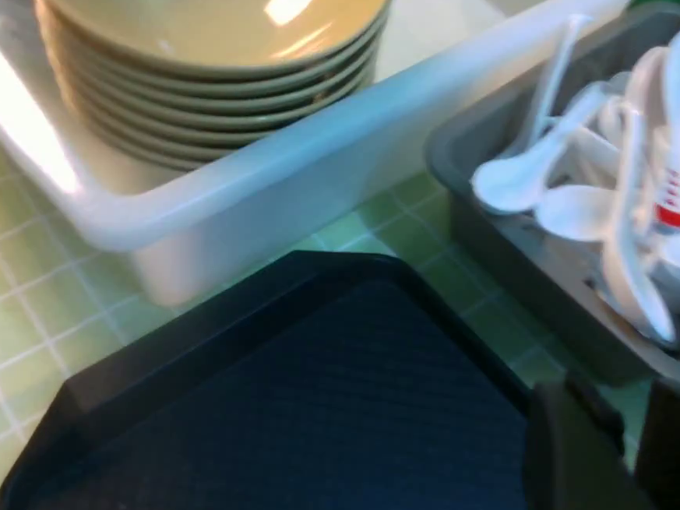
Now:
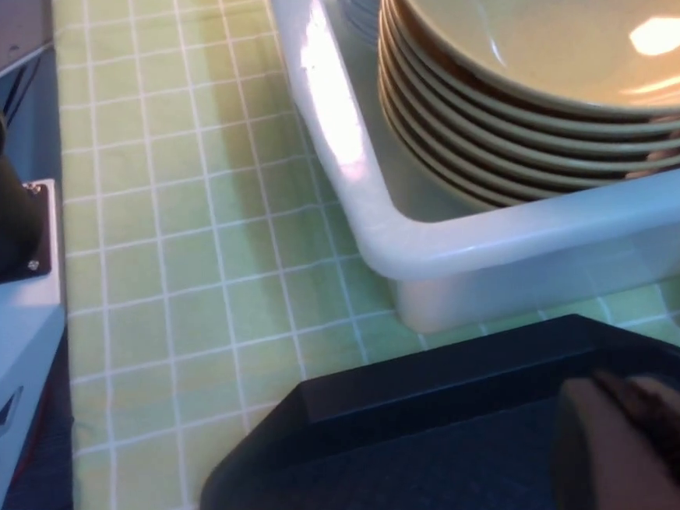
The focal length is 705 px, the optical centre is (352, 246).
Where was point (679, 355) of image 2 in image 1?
[385, 260]
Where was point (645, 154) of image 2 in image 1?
[311, 98]
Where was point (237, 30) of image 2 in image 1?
out of view
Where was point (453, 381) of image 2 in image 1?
[208, 333]
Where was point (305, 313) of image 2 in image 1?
[54, 321]
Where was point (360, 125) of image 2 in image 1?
[53, 125]
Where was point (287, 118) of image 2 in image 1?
out of view
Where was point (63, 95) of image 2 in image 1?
out of view
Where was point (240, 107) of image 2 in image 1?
out of view
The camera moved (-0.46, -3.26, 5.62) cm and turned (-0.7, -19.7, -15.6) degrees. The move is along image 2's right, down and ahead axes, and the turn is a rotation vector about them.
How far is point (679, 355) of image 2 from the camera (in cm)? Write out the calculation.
Match in image 1: (385, 260)
Lens distortion: small
Without the rotation = (385, 260) rotated by (0.7, 19.7, 15.6) degrees = (635, 296)
Parallax in y = 296 - 355 = -59 px
Pixels from centre = 296 - 246 = 50 px
Depth = (focal length * move down - pixels from centre * move ahead) / parallax = (705 * (-3.26) - 50 * 5.62) / (-59) = (-2298.3 - 281) / (-59) = -2579.3 / (-59) = 43.7 cm
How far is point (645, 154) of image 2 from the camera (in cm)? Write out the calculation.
Match in image 1: (311, 98)
Lens distortion: small
Without the rotation = (311, 98) rotated by (0.7, 19.7, 15.6) degrees = (602, 110)
Parallax in y = 110 - 154 = -44 px
Pixels from centre = 110 - 246 = -136 px
Depth = (focal length * move down - pixels from centre * move ahead) / parallax = (705 * (-3.26) - (-136) * 5.62) / (-44) = (-2298.3 - (-764.32)) / (-44) = -1533.98 / (-44) = 34.9 cm
